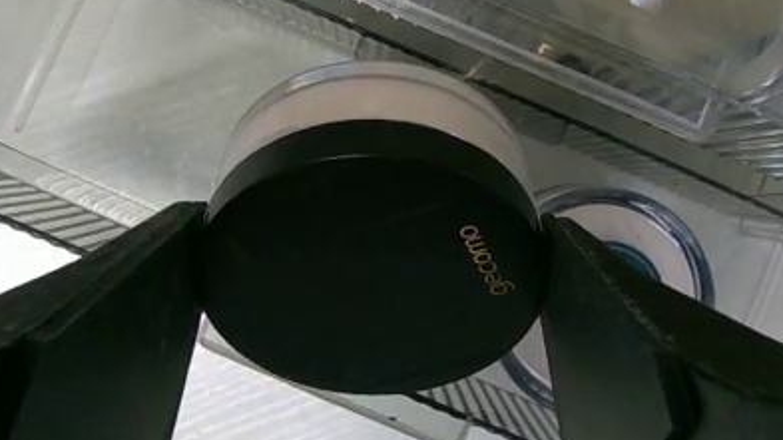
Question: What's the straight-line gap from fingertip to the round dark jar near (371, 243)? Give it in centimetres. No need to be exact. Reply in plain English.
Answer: The gap is 2 cm.

